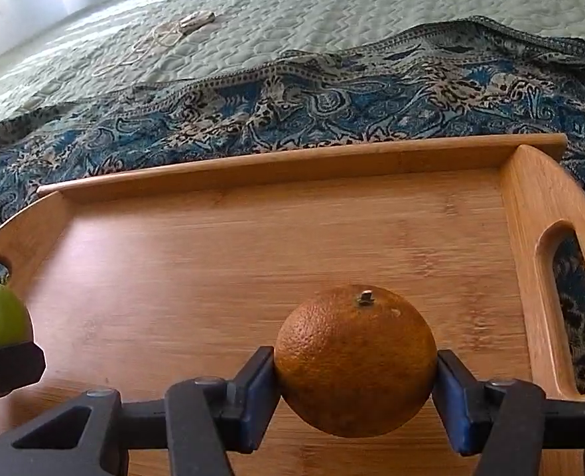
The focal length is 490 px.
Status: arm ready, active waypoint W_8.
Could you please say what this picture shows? It shows an orange citrus fruit between the dark jaws of a gripper, with a wooden tray behind it.
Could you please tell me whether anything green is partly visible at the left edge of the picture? Yes, something green is partly visible there.
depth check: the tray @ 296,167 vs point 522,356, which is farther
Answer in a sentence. Given the tray @ 296,167 and point 522,356, the farther one from the lens is the tray @ 296,167.
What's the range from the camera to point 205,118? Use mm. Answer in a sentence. The range from the camera to point 205,118 is 422 mm.
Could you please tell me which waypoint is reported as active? Waypoint W_8.
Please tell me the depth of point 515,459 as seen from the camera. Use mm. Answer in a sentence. Point 515,459 lies at roughly 63 mm from the camera.
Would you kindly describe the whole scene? An orange citrus fruit sits between two dark gripper jaws over a light brown wooden tray with raised sides. Behind the tray lies a blue and beige patterned cloth, on top of a pale, quilted-looking covering.
